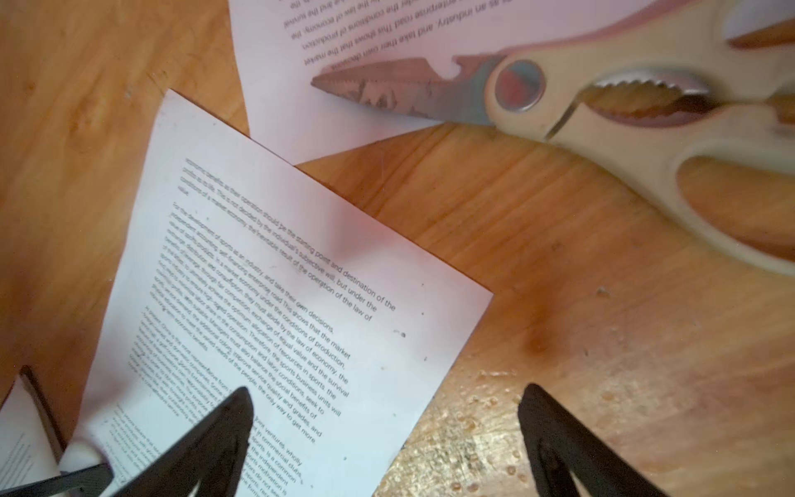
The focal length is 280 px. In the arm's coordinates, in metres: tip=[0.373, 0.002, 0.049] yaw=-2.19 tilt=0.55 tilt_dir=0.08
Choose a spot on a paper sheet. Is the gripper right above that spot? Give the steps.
Paper sheet: pixel (269, 292)
Going straight down, the gripper lands at: (413, 356)
Offset right in the image ≈ -0.080 m
Offset up in the image ≈ 0.021 m
Image right, in the arm's axes = (cos(yaw), sin(yaw)) = (cos(-2.19), sin(-2.19)) = (-0.580, -0.814)
Image up, in the arm's axes = (-sin(yaw), cos(yaw)) = (0.814, -0.580)
Move = offset right × image right + offset up × image up = -0.080 × (-0.580, -0.814) + 0.021 × (0.814, -0.580) = (0.063, 0.053) m
Target = tip + move = (0.373, 0.002) + (0.063, 0.053) = (0.436, 0.055) m
Length of the move = √(0.063² + 0.053²) = 0.082 m
Lined up (within 0.02 m)? 0.082 ≥ 0.02, so no
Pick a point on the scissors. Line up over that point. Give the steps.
Scissors: pixel (514, 92)
Going straight down, the gripper lands at: (413, 356)
Offset right in the image ≈ 0.038 m
Offset up in the image ≈ 0.098 m
Image right, in the arm's axes = (cos(yaw), sin(yaw)) = (cos(-2.19), sin(-2.19)) = (-0.580, -0.814)
Image up, in the arm's axes = (-sin(yaw), cos(yaw)) = (0.814, -0.580)
Move = offset right × image right + offset up × image up = 0.038 × (-0.580, -0.814) + 0.098 × (0.814, -0.580) = (0.058, -0.088) m
Target = tip + move = (0.373, 0.002) + (0.058, -0.088) = (0.431, -0.086) m
Length of the move = √(0.058² + (-0.088)²) = 0.105 m
Lined up to begin with (within 0.02 m)? 0.105 ≥ 0.02, so no
